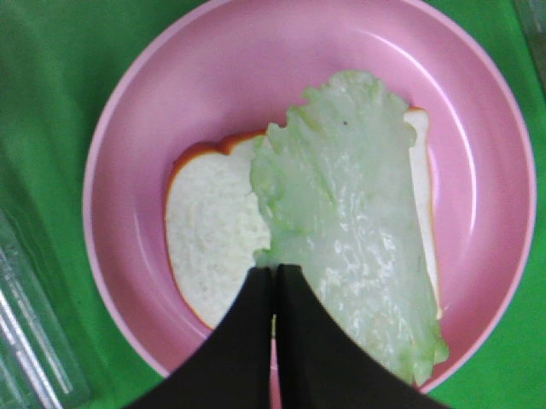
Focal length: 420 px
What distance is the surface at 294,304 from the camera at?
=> The camera is 93 mm from the surface at 294,304.
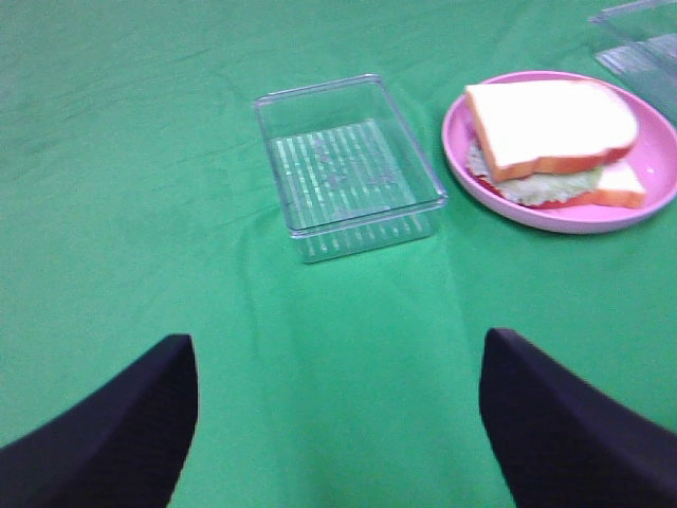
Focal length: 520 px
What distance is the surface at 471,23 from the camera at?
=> The camera is 689 mm from the surface at 471,23.
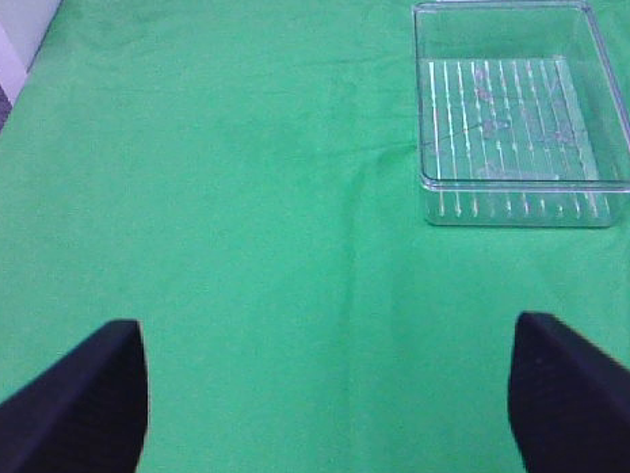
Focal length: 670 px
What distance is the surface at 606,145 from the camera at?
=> The camera is 446 mm from the surface at 606,145.
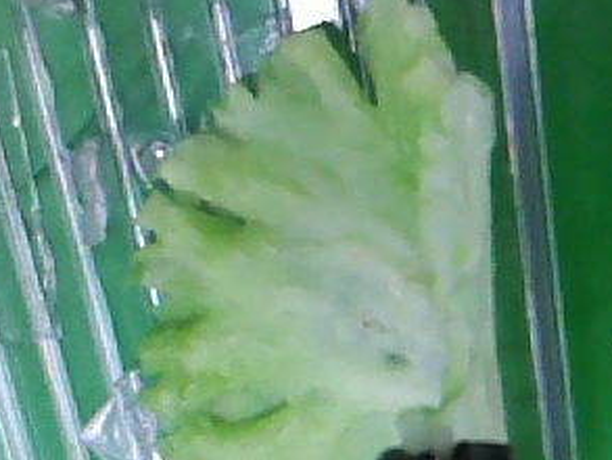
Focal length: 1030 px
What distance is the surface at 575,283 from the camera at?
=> The camera is 177 mm from the surface at 575,283.
